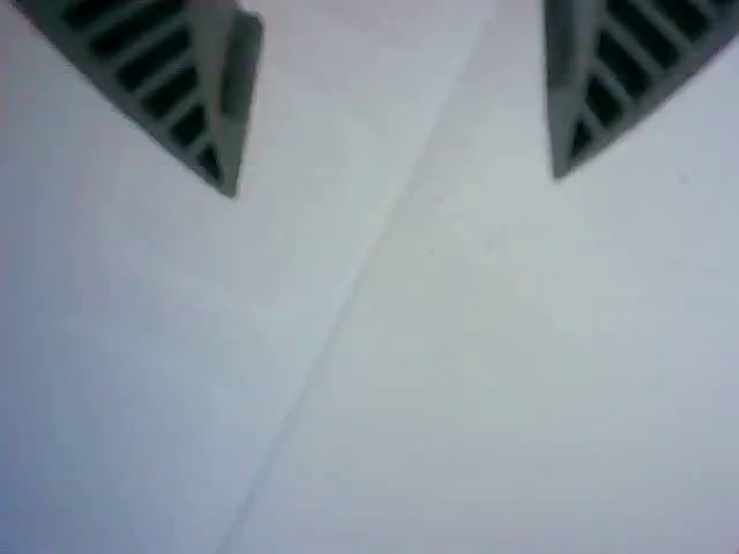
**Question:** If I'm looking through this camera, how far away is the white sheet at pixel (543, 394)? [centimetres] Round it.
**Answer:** approximately 26 cm

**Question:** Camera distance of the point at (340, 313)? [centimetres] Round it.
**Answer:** approximately 26 cm

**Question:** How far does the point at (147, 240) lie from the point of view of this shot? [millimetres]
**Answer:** approximately 261 mm

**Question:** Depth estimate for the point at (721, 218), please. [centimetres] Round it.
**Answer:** approximately 26 cm

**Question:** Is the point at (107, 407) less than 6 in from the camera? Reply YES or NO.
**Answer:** NO

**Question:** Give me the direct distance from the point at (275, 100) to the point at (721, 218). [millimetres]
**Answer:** approximately 227 mm

